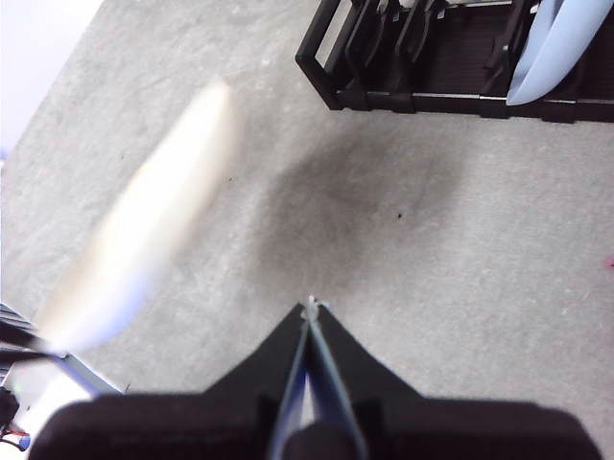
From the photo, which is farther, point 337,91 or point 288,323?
point 337,91

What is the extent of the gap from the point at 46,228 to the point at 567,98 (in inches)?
26.58

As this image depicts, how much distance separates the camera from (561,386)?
0.926ft

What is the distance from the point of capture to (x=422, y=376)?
0.32 meters

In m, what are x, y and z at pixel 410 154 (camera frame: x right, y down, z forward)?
(0.089, -0.069, 0.402)

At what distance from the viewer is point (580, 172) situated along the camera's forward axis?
12.88 inches

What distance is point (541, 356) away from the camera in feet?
0.96

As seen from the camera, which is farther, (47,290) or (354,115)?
(47,290)

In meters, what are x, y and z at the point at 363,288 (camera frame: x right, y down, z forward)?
(0.042, 0.052, 0.373)

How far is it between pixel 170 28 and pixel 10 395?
576mm

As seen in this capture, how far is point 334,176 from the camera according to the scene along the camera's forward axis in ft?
1.42

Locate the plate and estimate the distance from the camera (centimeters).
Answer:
(145, 241), 29.0 centimeters

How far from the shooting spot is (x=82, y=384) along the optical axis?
0.48 m

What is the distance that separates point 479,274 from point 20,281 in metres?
0.62

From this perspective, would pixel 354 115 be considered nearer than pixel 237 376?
No

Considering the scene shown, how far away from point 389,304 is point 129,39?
67.9cm

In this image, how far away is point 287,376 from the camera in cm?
8.6

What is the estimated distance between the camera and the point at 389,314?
13.92 inches
